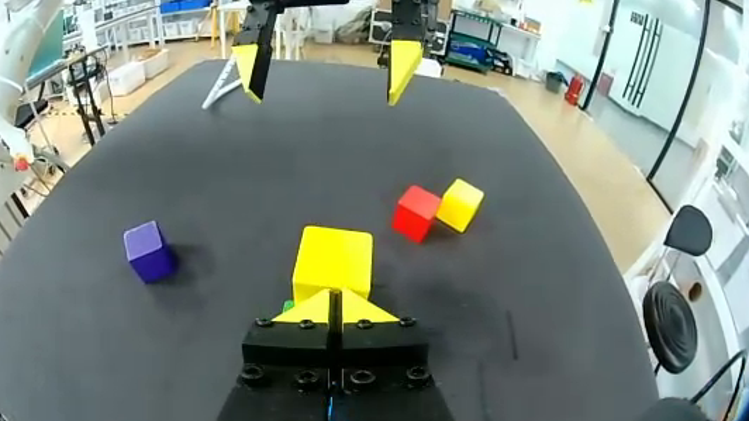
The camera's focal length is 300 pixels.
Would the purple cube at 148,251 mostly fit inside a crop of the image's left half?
yes
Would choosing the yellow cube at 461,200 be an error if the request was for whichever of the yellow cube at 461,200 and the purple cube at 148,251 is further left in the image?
yes
